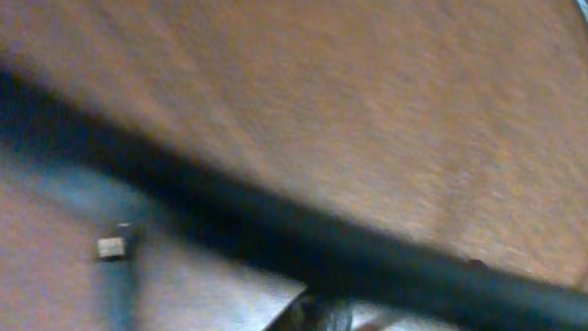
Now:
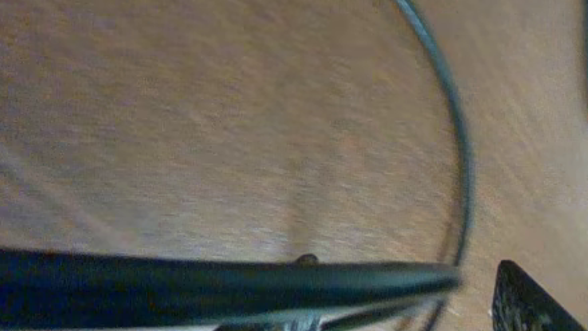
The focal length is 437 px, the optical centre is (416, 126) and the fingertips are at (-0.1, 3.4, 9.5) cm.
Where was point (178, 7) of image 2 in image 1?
out of view
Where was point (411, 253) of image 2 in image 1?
[549, 278]
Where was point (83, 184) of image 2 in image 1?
[272, 150]
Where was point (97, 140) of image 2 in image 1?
[288, 112]
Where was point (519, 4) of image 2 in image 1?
out of view
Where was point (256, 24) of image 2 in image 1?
[439, 20]
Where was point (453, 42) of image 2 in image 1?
out of view
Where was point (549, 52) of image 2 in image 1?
out of view
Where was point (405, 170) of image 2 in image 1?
[557, 189]
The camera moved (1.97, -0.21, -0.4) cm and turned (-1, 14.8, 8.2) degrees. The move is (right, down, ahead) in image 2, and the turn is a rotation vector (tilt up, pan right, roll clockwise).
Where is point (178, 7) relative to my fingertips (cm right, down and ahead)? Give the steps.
Match in image 1: out of view, so can't triangulate
Depth ≈ 13.5 cm
Right of the camera = (x − centre x) × depth ÷ focal length = (178 − 416) × 13.5 ÷ 437 = -7.4 cm
Down from the camera = (y − centre y) × depth ÷ focal length = (7 − 126) × 13.5 ÷ 437 = -3.7 cm
Offset = (right, down, depth) − fingertips = (-7.4, -3.7, 13.5) − (-0.1, 3.4, 9.5) = (-7.3, -7.1, 4.0) cm
Would the fingertips close on that exact spot? no
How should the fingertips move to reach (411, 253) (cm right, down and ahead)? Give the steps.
Match in image 1: (549, 278)
Lens distortion: small
Without the rotation = (549, 278) rotated by (1, -14.8, -8.2) degrees = (451, 251)
Disparity in x = 451 − 411 = 40 px
Pixels from centre = 451 − 416 = 35 px
Depth = (focal length × move right − pixels from centre × move ahead) ÷ disparity = (437 × 1.97 − 35 × (-0.4)) ÷ 40 = (860.89 − (-14)) ÷ 40 = 874.89 ÷ 40 = 21.9 cm
Right of the camera = (x − centre x) × depth ÷ focal length = (411 − 416) × 21.9 ÷ 437 = -0.3 cm
Down from the camera = (y − centre y) × depth ÷ focal length = (253 − 126) × 21.9 ÷ 437 = 6.4 cm
Offset = (right, down, depth) − fingertips = (-0.3, 6.4, 21.9) − (-0.1, 3.4, 9.5) = (-0.2, 3.0, 12.4) cm
Would the fingertips close on that exact spot? no
